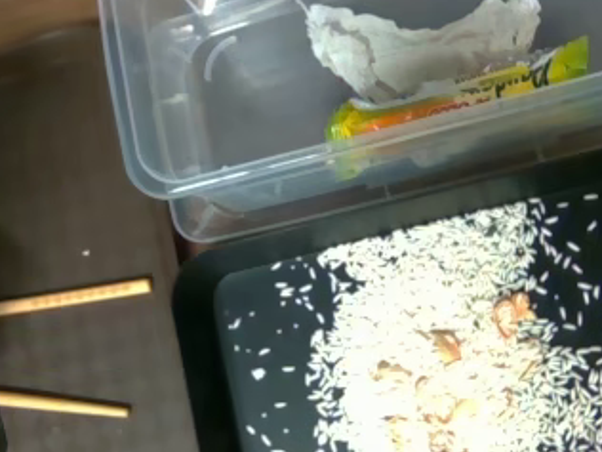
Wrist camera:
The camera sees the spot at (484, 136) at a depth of 29.7 centimetres.
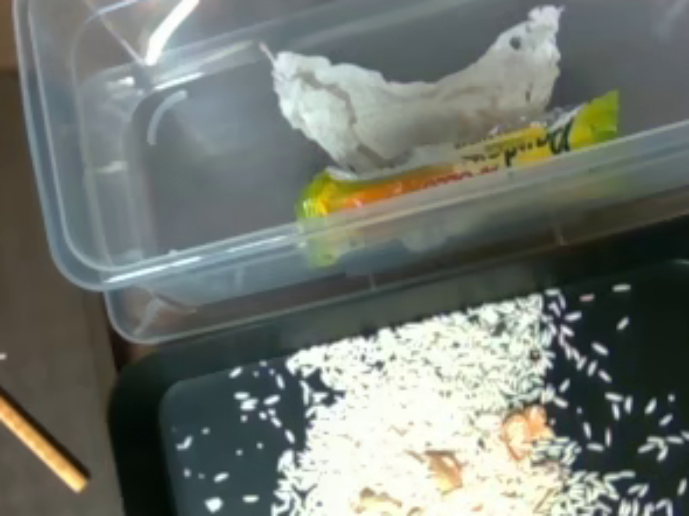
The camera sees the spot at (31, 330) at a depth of 34.9 centimetres.
